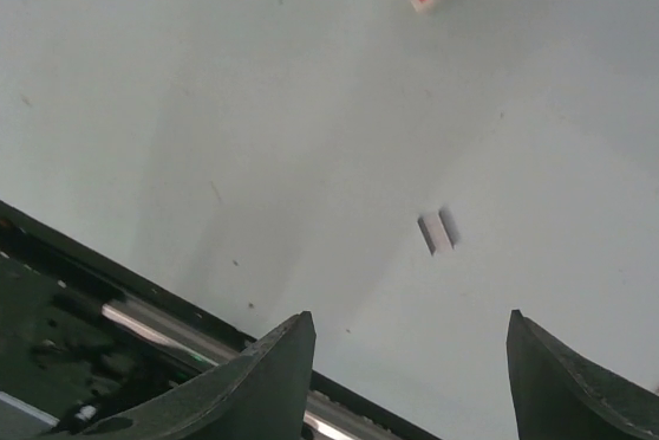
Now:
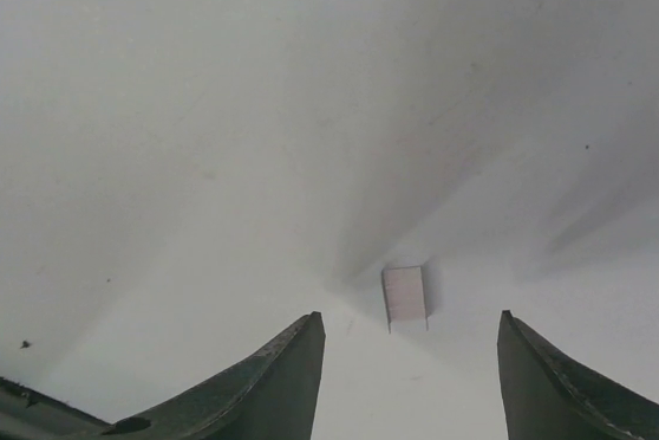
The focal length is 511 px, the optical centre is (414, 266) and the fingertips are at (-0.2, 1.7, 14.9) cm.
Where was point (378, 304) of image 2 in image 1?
[422, 243]
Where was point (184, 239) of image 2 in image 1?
[319, 223]
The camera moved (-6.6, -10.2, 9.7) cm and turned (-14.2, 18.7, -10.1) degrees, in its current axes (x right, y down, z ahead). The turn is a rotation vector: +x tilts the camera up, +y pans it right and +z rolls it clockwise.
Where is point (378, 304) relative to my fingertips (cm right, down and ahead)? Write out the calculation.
In image 1: (422, 243)
Lens distortion: small
With the camera's turn undone = (422, 243) rotated by (14.2, -18.7, 10.1) degrees = (263, 93)
Parallax in y = 93 - 304 = -211 px
Pixels from centre = 93 - 266 = -173 px
Depth = (focal length · move down - pixels from centre · move ahead) / parallax = (511 · (-10.2) - (-173) · 9.7) / (-211) = (-5212.2 - (-1678.1)) / (-211) = -3534.1 / (-211) = 16.7 cm
Right of the camera = (x - centre x) · depth / focal length = (378 - 414) · 16.7 / 511 = -1.2 cm
Down from the camera = (y - centre y) · depth / focal length = (304 - 266) · 16.7 / 511 = 1.2 cm
Offset = (right, down, depth) - fingertips = (-1.2, 1.2, 16.7) - (-0.2, 1.7, 14.9) = (-1.0, -0.5, 1.8) cm
Is that point where the fingertips would close? maybe
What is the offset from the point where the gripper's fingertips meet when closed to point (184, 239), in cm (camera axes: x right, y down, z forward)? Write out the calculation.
In image 1: (319, 223)
Lens distortion: small
With the camera's turn undone = (319, 223) rotated by (14.2, -18.7, 10.1) degrees = (139, 39)
Parallax in y = 39 - 239 = -200 px
Pixels from centre = 39 - 266 = -227 px
Depth = (focal length · move down - pixels from centre · move ahead) / parallax = (511 · (-10.2) - (-227) · 9.7) / (-200) = (-5212.2 - (-2201.9)) / (-200) = -3010.3 / (-200) = 15.1 cm
Right of the camera = (x - centre x) · depth / focal length = (184 - 414) · 15.1 / 511 = -6.8 cm
Down from the camera = (y - centre y) · depth / focal length = (239 - 266) · 15.1 / 511 = -0.8 cm
Offset = (right, down, depth) - fingertips = (-6.8, -0.8, 15.1) - (-0.2, 1.7, 14.9) = (-6.6, -2.5, 0.2) cm
Is that point where the fingertips would close? no
